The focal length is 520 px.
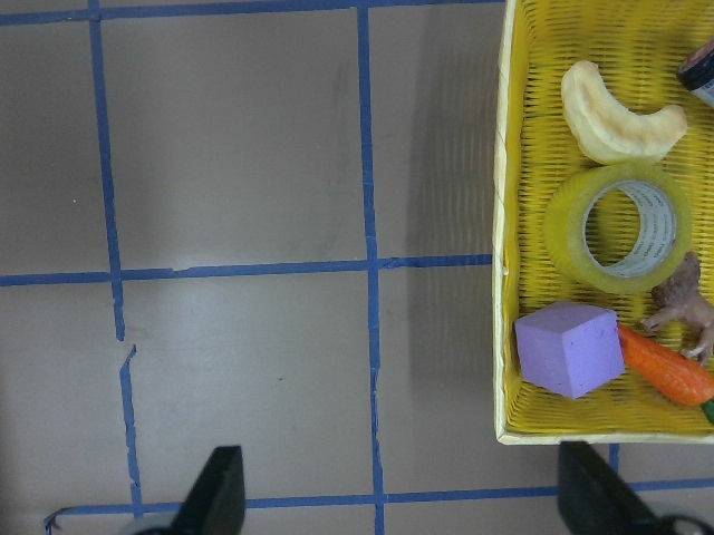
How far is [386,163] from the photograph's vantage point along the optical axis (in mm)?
481

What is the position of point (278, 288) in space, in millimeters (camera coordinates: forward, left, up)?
(494, 76, -18)

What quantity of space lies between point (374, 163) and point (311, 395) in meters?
0.231

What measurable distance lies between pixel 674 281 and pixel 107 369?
535 millimetres

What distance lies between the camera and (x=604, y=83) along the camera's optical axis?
0.443m

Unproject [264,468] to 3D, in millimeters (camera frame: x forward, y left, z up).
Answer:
(514, 93, -198)

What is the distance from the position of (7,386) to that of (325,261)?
1.104 feet

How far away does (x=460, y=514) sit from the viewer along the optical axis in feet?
1.706

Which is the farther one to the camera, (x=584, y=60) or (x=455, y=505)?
(x=455, y=505)

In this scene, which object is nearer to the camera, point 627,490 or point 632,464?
point 627,490

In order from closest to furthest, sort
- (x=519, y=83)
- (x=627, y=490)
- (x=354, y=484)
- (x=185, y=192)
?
1. (x=627, y=490)
2. (x=519, y=83)
3. (x=185, y=192)
4. (x=354, y=484)

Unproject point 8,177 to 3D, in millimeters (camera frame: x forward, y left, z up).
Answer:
(482, 327, 86)

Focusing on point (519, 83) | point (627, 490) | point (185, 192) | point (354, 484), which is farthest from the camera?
point (354, 484)

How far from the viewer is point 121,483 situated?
516mm

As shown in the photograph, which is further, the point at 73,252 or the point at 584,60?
the point at 73,252

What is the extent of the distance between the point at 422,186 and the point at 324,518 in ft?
1.127

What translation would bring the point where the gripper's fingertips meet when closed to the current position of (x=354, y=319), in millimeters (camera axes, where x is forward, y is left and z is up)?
(337, 16, 10)

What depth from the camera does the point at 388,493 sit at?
1.697ft

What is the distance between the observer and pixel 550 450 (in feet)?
1.685

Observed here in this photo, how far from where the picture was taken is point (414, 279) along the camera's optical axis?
494 mm

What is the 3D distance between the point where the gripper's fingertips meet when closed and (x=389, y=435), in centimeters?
36.6

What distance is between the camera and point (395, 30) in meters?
0.467

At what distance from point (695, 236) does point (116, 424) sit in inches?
23.09

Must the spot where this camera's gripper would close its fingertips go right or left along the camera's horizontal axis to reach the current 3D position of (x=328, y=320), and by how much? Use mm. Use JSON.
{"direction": "left", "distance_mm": 41}

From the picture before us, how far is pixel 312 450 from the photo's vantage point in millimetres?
512

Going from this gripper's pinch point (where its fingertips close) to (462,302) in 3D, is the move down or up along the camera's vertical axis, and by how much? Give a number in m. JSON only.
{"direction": "up", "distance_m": 0.026}
